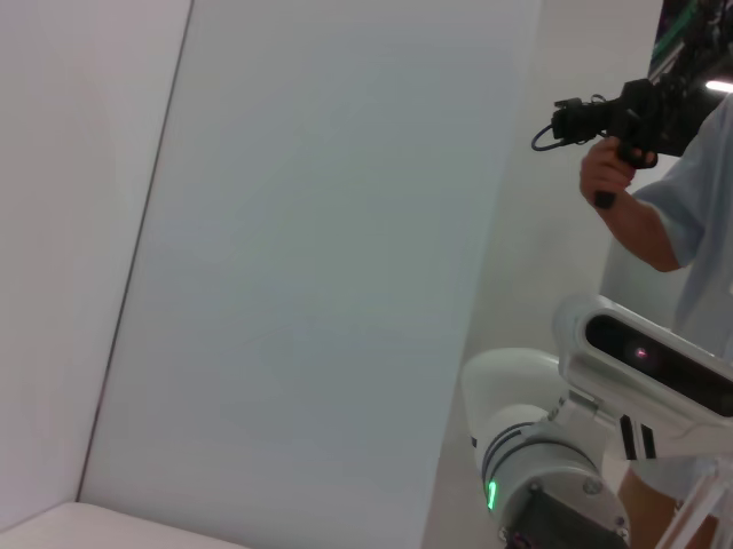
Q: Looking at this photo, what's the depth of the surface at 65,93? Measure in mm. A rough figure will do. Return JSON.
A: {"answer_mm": 614}
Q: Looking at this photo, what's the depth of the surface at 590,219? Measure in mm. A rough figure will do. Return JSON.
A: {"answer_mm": 1784}
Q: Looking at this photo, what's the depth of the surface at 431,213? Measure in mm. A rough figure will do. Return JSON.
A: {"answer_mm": 788}
